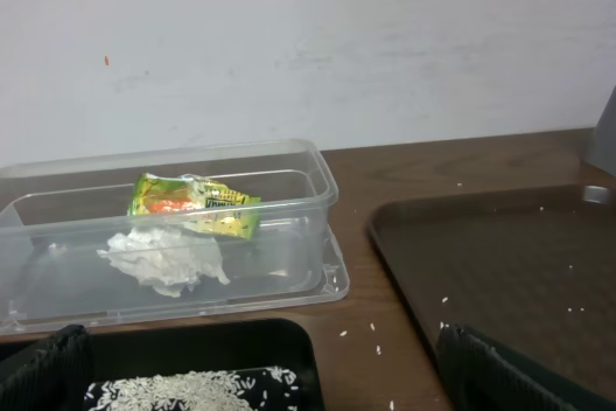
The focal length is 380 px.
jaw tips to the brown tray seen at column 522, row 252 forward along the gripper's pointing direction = 23.8 cm
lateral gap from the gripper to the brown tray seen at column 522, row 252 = 24.9 cm right
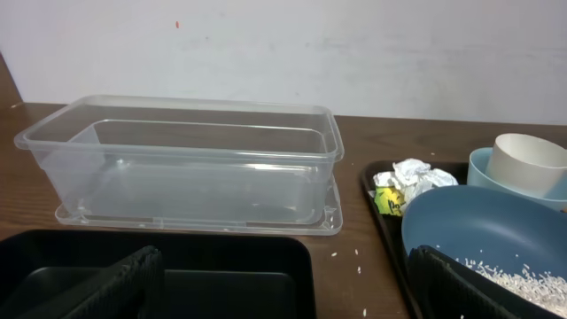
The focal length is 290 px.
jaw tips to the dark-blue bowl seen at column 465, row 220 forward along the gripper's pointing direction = 19.1 cm
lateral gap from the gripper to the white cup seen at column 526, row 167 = 26.3 cm right
